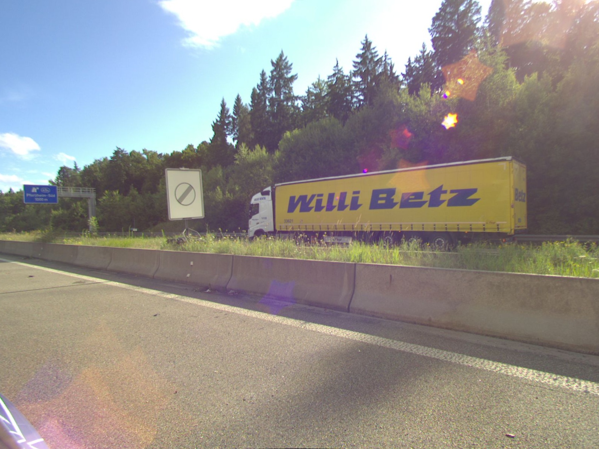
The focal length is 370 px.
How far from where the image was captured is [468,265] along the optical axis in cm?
606

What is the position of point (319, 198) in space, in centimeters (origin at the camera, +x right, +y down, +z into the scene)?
(117, -147, 2144)

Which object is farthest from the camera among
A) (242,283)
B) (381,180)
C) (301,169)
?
(301,169)

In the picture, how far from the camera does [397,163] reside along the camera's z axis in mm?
27756

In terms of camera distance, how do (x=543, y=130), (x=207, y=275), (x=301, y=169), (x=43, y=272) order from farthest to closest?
(x=301, y=169) > (x=543, y=130) > (x=43, y=272) > (x=207, y=275)

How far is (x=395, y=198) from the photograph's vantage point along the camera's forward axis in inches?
720

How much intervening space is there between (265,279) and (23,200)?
6865 cm

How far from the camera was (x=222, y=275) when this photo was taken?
30.1 feet

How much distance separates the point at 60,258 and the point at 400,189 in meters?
16.1

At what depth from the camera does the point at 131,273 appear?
12.0 m

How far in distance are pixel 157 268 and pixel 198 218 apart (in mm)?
2212

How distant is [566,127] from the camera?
22371 mm

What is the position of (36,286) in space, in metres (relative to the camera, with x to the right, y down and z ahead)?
(-7.11, 1.62, 10.14)

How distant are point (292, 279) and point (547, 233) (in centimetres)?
1332

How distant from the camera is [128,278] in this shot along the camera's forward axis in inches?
461

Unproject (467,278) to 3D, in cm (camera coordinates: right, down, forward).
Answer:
(242, 75, 537)

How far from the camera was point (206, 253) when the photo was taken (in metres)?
10.2

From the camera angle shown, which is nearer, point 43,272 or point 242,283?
point 242,283

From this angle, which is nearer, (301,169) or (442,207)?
(442,207)

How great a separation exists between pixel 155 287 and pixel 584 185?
2356cm

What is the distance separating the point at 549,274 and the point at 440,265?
1779 millimetres

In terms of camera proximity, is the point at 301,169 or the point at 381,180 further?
the point at 301,169

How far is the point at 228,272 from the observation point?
9037 mm
